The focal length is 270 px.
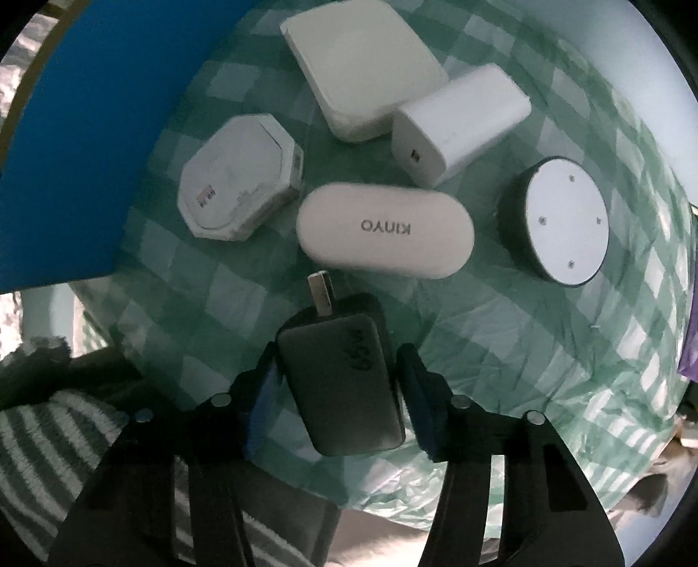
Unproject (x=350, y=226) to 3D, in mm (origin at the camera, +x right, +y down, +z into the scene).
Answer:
(5, -22, 102)

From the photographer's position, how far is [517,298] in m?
0.12

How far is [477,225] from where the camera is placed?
11.8 centimetres

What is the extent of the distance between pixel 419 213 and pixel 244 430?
9.6 centimetres

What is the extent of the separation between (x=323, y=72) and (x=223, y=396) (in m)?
0.14

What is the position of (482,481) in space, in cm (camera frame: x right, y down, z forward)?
(3.4, 4.7, 4.4)

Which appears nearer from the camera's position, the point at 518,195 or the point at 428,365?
the point at 518,195

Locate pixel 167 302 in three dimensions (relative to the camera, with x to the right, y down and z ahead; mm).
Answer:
(-109, 12, 146)

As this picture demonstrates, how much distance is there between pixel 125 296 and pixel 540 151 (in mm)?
287

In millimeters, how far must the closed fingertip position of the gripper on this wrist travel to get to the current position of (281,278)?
50

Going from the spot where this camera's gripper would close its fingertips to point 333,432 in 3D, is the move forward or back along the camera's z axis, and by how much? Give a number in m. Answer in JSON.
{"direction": "back", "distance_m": 0.023}

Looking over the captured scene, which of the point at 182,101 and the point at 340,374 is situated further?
the point at 182,101

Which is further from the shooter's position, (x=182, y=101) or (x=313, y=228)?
(x=182, y=101)

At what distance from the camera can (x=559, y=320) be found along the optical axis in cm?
11.6

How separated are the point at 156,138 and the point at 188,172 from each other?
0.07 meters

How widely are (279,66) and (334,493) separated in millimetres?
278

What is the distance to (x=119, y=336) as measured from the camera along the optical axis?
156 mm

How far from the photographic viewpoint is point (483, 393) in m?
0.13

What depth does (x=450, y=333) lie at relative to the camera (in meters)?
0.13

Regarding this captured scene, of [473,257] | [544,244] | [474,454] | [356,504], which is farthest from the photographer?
[356,504]

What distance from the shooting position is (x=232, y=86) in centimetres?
12.6

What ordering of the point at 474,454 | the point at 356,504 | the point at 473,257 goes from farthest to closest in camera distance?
the point at 356,504 → the point at 473,257 → the point at 474,454

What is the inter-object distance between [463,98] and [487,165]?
55mm

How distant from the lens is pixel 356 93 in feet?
0.31

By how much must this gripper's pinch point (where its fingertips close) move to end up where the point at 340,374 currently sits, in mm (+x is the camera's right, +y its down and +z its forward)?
(-1, 0, -27)

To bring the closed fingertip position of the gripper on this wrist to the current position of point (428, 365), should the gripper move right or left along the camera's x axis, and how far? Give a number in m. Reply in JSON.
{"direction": "right", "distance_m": 0.045}

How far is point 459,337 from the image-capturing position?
0.12 meters
